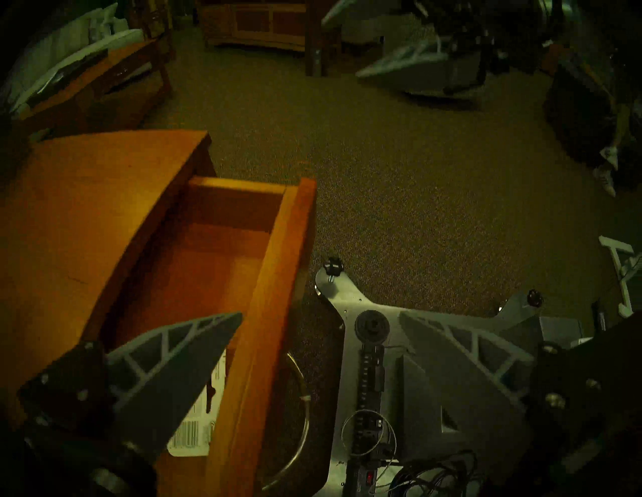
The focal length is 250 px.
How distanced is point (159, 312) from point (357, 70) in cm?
248.9

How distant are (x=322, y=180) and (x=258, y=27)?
2.108m

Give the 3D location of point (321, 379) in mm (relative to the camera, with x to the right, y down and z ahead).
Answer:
(5, 377, 682)

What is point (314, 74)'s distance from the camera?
1.869 metres

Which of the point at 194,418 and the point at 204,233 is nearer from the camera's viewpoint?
the point at 194,418

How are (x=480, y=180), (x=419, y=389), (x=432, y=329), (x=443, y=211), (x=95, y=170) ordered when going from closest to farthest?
(x=432, y=329)
(x=95, y=170)
(x=419, y=389)
(x=443, y=211)
(x=480, y=180)

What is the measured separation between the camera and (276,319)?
0.185 m

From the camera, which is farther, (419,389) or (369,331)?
(369,331)

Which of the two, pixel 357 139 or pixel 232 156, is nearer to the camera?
pixel 232 156

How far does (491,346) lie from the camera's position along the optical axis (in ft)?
0.227

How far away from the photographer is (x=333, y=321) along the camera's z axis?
78.2 centimetres

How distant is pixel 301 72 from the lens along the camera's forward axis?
1.915 metres

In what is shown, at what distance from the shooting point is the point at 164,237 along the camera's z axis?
0.318 metres

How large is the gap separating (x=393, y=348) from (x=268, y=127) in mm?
1351

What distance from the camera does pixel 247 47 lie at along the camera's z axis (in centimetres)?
236.7

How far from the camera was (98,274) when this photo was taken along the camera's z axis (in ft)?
0.570

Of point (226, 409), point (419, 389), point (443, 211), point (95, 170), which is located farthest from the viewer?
point (443, 211)

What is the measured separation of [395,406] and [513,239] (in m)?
0.935

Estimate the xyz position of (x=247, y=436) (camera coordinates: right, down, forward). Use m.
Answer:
(-0.046, 0.119, 0.140)

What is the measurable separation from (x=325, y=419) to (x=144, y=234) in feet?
2.158

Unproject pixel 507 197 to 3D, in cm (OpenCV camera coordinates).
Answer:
(98.0, -27.4, 116.3)

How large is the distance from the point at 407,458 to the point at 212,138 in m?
1.607

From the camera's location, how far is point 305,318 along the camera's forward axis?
0.781 metres
